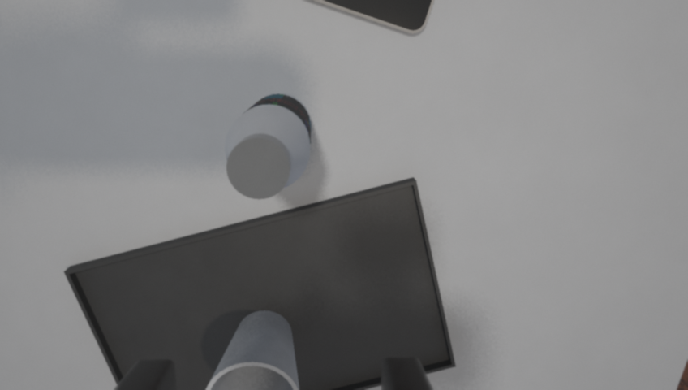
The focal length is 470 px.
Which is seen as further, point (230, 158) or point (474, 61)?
point (474, 61)

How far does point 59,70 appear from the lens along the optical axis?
0.35 m

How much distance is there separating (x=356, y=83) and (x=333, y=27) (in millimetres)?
45

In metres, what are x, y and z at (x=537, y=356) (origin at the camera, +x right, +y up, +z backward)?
(0.183, -0.153, -0.449)

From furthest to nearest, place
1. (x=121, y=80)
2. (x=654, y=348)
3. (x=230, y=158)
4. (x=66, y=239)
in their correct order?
(x=654, y=348) → (x=66, y=239) → (x=121, y=80) → (x=230, y=158)

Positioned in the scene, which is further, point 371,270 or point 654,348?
point 654,348

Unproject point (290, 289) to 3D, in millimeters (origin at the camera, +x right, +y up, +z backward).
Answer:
(-46, -82, -411)

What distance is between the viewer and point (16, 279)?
0.40 m

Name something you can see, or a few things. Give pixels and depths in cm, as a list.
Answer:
- bottle [266,149]: 22.3 cm
- cup [258,348]: 34.8 cm
- tray [290,268]: 40.5 cm

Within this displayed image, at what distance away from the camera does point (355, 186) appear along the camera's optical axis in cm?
39.1

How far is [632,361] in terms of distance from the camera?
0.46m

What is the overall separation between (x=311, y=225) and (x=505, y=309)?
19.5 cm

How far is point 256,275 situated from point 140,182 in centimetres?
12.1

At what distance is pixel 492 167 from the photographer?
0.39 metres

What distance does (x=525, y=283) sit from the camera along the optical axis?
1.399 feet

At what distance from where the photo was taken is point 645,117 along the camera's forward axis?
0.39 metres

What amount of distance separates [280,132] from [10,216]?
0.902 ft

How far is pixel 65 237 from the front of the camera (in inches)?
15.30
